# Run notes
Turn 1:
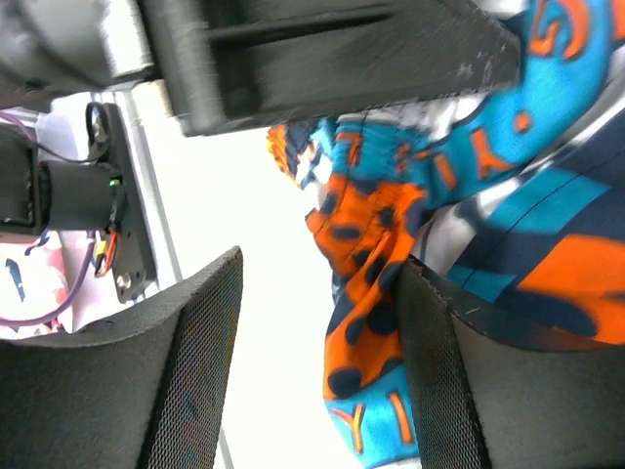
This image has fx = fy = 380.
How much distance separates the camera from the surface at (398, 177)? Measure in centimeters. 14.1 centimetres.
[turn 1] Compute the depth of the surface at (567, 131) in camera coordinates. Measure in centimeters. 11.9 centimetres.
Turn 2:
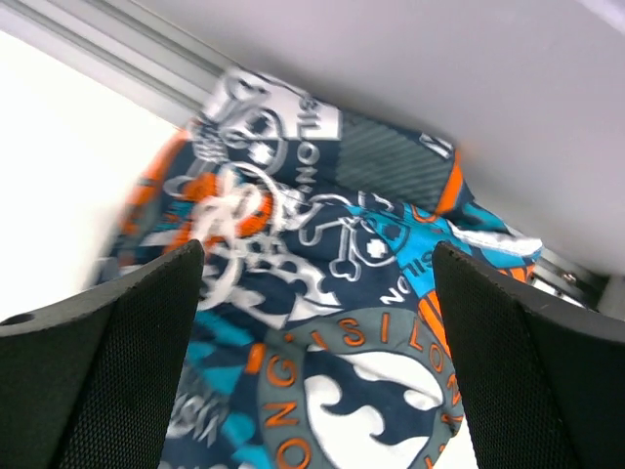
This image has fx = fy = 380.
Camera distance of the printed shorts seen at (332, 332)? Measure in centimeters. 26.5 centimetres.
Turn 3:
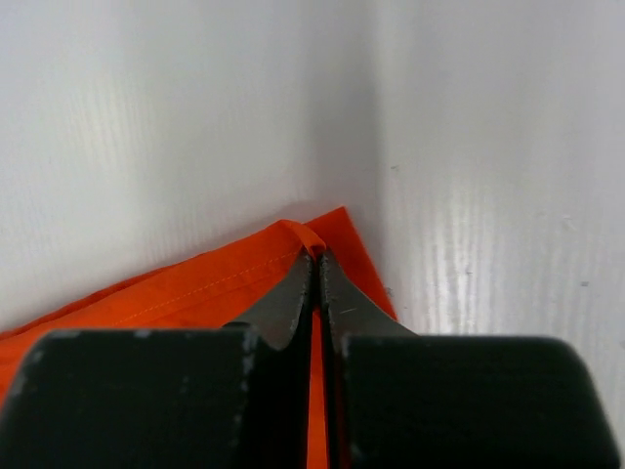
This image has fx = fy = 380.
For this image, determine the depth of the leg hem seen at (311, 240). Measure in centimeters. 16.6 centimetres.
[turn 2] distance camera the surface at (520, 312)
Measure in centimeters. 8.6 centimetres.
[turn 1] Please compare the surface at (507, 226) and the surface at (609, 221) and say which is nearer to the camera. The surface at (609, 221).
